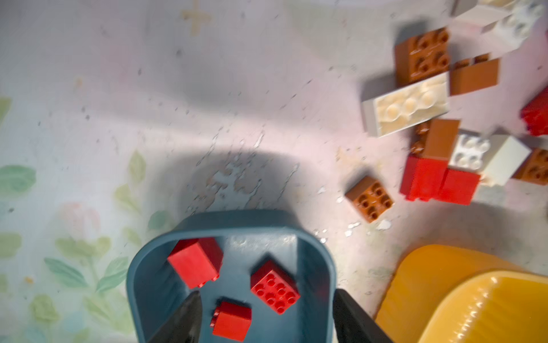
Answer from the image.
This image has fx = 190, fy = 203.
**Which of the cream curved plastic brick at (x=408, y=106) or the small red lego at (x=273, y=285) survives longer if the picture is cropped upward from its bottom?
[1] the cream curved plastic brick
[2] the small red lego**
[1] the cream curved plastic brick

**Which direction, left or right from the camera's perspective, does the brown brick at (x=421, y=56) travel if someone pushes it directly away from the small red lego at (x=273, y=285)?
[1] left
[2] right**
[2] right

**If this photo were flipped horizontally, left to right, would the brown brick at (x=421, y=56) be on the right or left side of the small red lego at (x=273, y=285)?
[1] left
[2] right**
[1] left

**Scrolling through this picture from its upper end, which of the cream curved plastic brick at (x=408, y=106) or the small red lego at (x=273, y=285) do you come across first?
[1] the small red lego
[2] the cream curved plastic brick**
[2] the cream curved plastic brick

